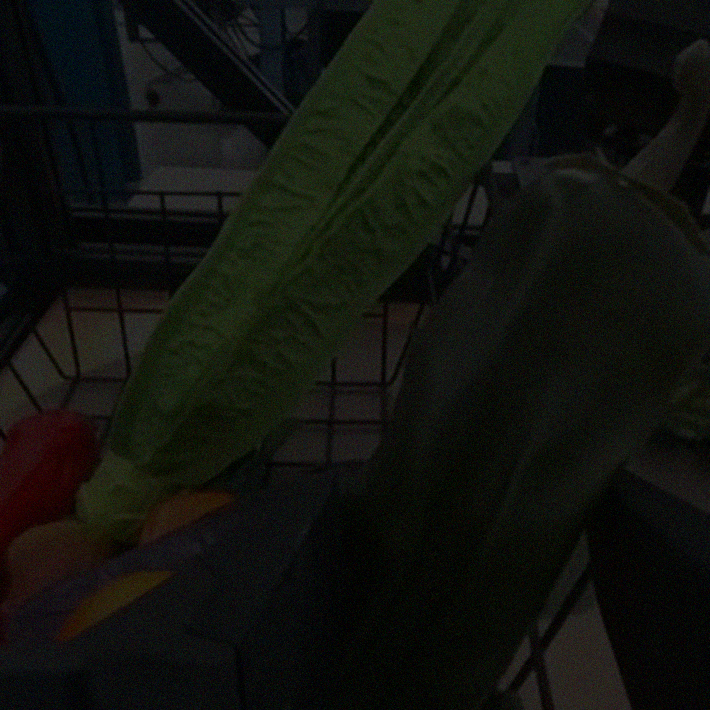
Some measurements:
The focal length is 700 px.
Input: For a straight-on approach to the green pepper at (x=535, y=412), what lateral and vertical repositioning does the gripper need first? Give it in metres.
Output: right: 0.007; up: 0.021
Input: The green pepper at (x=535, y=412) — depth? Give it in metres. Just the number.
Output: 0.090
